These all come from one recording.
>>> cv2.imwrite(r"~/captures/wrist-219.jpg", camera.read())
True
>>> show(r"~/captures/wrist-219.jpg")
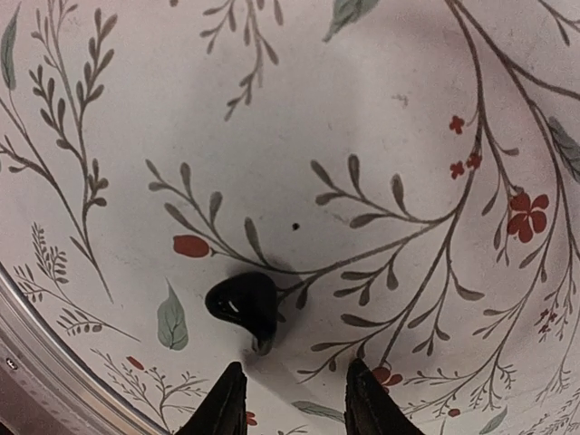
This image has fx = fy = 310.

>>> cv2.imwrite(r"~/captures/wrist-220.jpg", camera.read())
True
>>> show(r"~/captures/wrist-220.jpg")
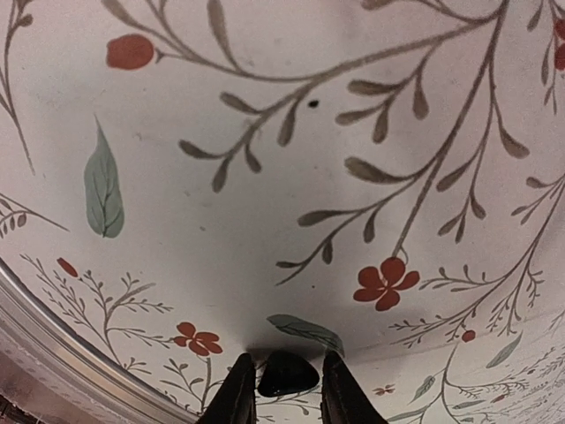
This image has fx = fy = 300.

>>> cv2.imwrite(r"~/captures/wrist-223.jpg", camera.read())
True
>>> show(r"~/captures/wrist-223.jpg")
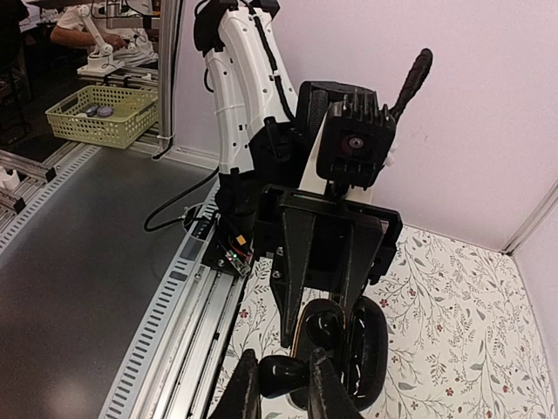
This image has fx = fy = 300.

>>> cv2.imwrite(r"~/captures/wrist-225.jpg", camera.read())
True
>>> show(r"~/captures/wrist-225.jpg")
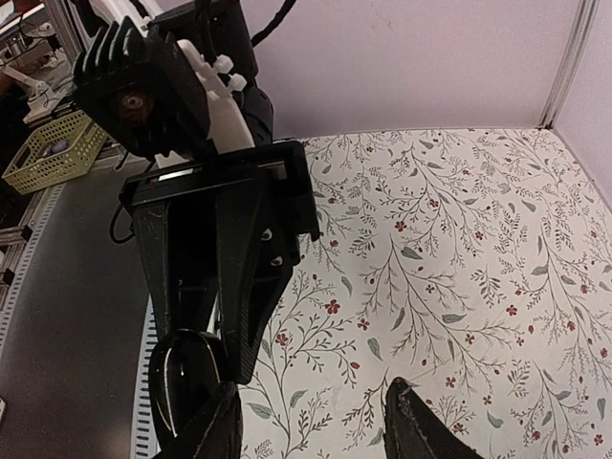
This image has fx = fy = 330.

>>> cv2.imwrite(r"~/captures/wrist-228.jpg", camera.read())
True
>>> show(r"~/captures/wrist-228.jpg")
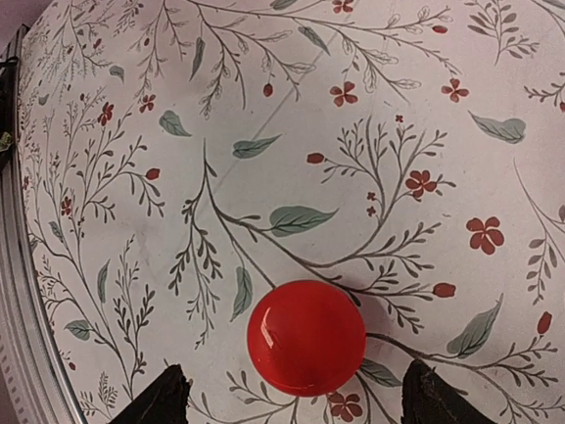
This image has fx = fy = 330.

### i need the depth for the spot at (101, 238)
about 199 mm

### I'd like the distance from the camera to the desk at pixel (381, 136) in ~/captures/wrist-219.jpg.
about 63 mm

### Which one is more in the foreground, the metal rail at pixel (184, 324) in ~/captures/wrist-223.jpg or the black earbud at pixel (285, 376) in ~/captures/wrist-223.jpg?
the black earbud

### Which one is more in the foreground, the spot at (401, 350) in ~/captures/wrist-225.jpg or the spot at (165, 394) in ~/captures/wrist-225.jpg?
the spot at (165, 394) in ~/captures/wrist-225.jpg

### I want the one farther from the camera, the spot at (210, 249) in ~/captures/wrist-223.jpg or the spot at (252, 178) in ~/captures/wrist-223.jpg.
the spot at (210, 249) in ~/captures/wrist-223.jpg

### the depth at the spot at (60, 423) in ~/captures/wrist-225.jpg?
about 317 mm

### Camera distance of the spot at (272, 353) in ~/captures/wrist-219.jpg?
about 93 mm

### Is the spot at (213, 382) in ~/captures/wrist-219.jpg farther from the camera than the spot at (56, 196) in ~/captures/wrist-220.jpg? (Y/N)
Y

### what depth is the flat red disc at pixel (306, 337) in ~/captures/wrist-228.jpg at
about 119 mm

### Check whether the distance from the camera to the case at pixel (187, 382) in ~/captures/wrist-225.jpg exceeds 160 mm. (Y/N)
N

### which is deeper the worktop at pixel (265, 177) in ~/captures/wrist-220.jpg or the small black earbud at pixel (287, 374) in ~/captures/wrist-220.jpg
the small black earbud

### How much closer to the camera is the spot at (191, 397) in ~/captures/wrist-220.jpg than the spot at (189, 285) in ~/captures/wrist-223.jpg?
329 mm

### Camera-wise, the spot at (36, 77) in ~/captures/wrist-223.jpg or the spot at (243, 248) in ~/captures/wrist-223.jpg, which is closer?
the spot at (243, 248) in ~/captures/wrist-223.jpg

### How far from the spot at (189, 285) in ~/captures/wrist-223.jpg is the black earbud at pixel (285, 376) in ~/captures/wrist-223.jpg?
about 406 mm

